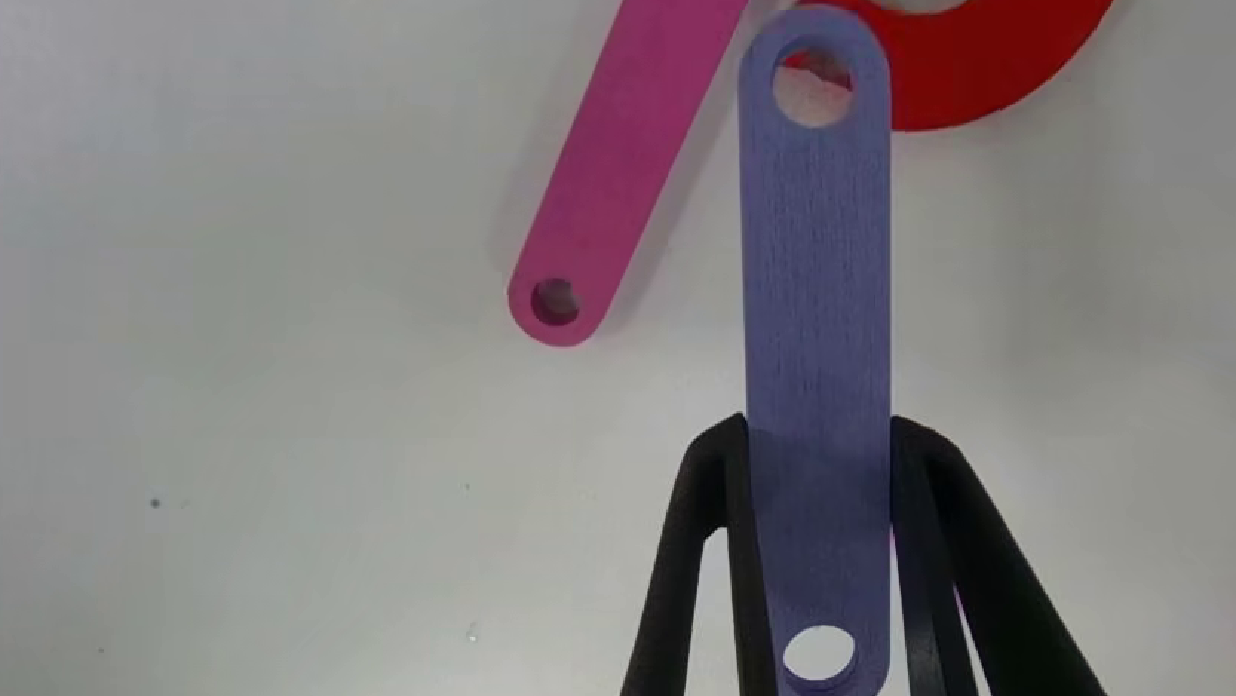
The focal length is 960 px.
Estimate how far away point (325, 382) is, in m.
0.19
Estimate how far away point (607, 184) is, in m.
0.17
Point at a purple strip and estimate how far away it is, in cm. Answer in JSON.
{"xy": [815, 334], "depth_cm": 11.6}
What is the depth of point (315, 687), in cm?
21.7
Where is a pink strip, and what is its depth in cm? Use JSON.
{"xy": [620, 140], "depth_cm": 16.3}
